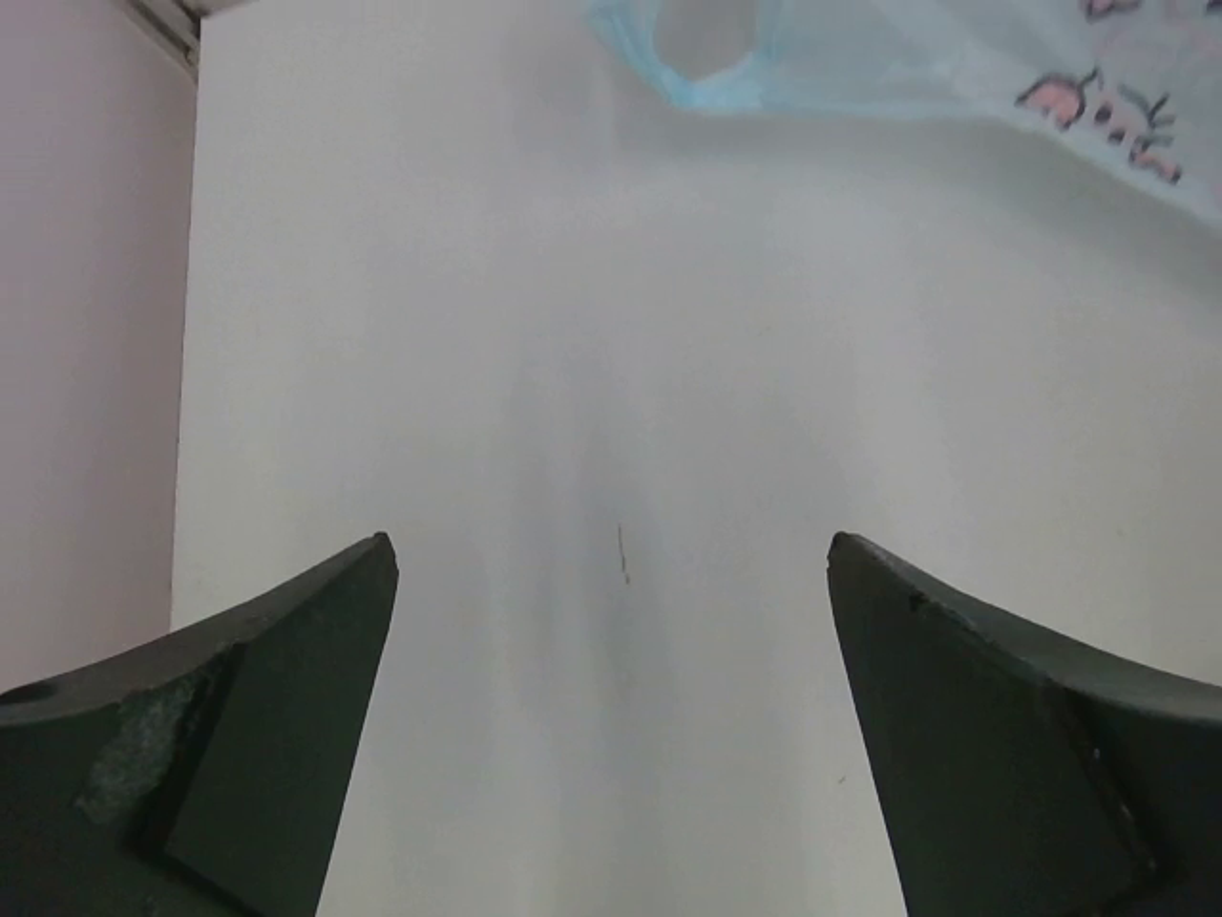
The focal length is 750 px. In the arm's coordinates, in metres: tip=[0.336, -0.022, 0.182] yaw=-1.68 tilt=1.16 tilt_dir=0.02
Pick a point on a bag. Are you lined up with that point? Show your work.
Bag: at (1117, 77)
Where the gripper would land if it went straight down: (727, 610)
Gap right in the picture ≈ 0.160 m
Gap up in the picture ≈ 0.191 m
Picture right, in the arm's axes = (cos(yaw), sin(yaw)) = (cos(-1.68), sin(-1.68)) = (-0.109, -0.994)
Picture up, in the arm's axes = (-sin(yaw), cos(yaw)) = (0.994, -0.109)
Move = gap right × picture right + gap up × picture up = 0.160 × (-0.109, -0.994) + 0.191 × (0.994, -0.109) = (0.172, -0.180) m
Goal = tip + move = (0.336, -0.022) + (0.172, -0.180) = (0.508, -0.202) m
Length of the move = √(0.172² + (-0.180)²) = 0.249 m
Lined up (within 0.02 m)? 0.249 ≥ 0.02, so no
